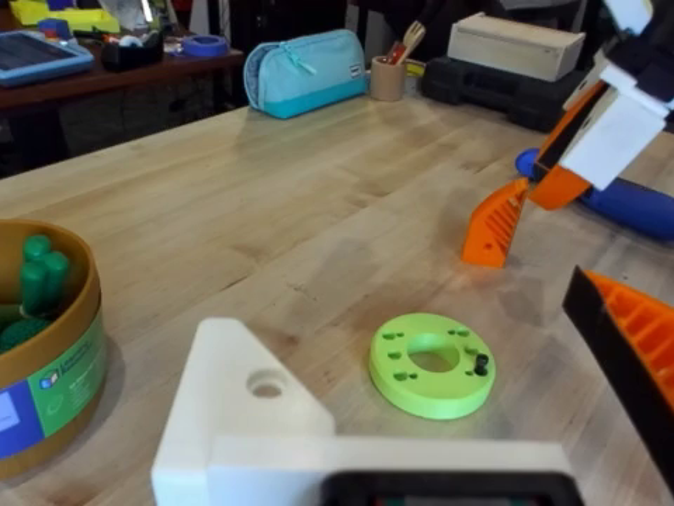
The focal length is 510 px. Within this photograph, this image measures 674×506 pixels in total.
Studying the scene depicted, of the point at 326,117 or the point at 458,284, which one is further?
the point at 326,117

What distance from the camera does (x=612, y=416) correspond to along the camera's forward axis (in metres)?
0.351

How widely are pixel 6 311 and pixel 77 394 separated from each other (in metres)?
0.083

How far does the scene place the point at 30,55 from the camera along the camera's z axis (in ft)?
3.457

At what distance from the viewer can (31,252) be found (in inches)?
12.23

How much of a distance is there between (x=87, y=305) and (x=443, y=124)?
606 mm

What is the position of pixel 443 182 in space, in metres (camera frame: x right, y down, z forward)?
(0.128, -0.085, 0.617)

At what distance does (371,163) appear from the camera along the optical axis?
2.109 ft

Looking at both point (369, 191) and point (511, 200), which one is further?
point (369, 191)

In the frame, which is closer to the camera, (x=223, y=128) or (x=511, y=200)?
(x=511, y=200)

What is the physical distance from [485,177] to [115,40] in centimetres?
96.0

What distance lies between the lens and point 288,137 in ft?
2.262

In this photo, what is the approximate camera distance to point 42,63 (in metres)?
1.023

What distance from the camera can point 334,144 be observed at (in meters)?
0.682

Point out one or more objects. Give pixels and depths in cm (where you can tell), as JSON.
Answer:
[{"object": "small orange wedge", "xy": [493, 231], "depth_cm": 47.0}, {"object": "yellow-green disc", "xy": [430, 367], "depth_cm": 36.9}, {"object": "bare white holder", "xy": [245, 408]}, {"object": "ochre bucket", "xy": [28, 401], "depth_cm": 26.3}]

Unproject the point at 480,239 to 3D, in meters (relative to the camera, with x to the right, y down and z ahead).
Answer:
(0.134, -0.012, 0.476)

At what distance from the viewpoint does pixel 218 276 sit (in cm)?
44.6

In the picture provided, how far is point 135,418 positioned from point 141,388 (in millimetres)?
24
